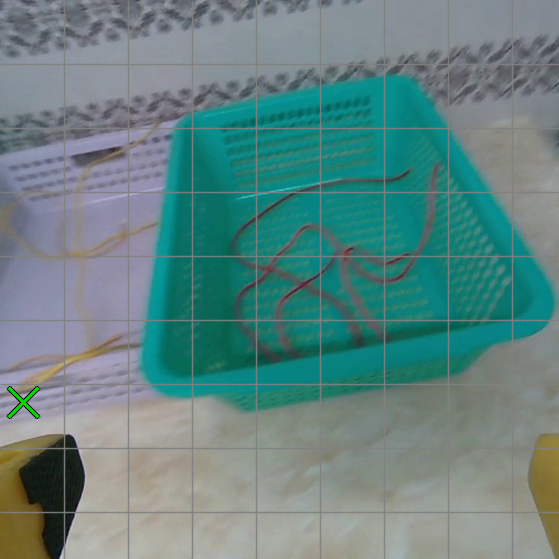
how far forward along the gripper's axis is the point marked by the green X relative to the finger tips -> 21.5 cm
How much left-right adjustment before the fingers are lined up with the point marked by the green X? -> left 22.1 cm
